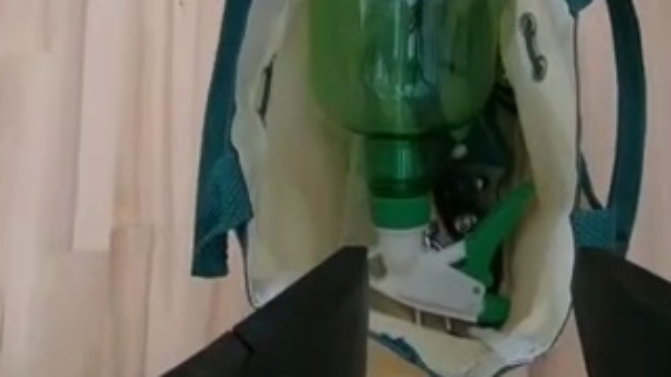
By what amount is the spot at pixel <87, 55> deeper than the spot at pixel <630, 327>? about 353 mm
Tell me the distance from the viewpoint to the spot at pixel <103, 254>. about 406 mm
For this image, determine the depth of the spot at pixel <59, 375>. about 398 mm
Tell me the distance from the viewpoint to the spot at pixel <42, 68>. about 438 mm
Estimate depth: the spot at pixel <152, 116>. about 417 mm
In this picture, how far from the camera is the spot at pixel <175, 296>? about 393 mm
